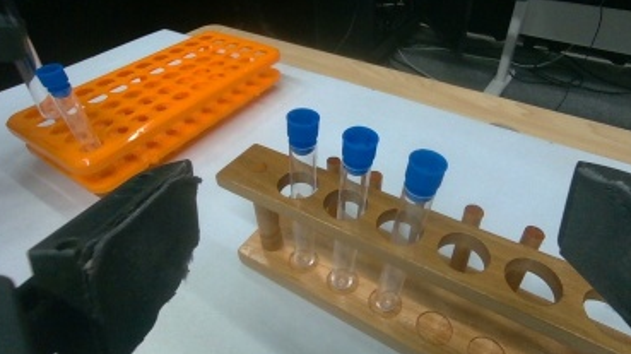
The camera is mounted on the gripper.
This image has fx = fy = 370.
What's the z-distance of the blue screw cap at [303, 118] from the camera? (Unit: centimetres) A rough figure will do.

Around 19 centimetres.

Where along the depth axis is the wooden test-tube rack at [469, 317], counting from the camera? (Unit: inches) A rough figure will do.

The camera is 8 inches from the wooden test-tube rack at [469, 317].

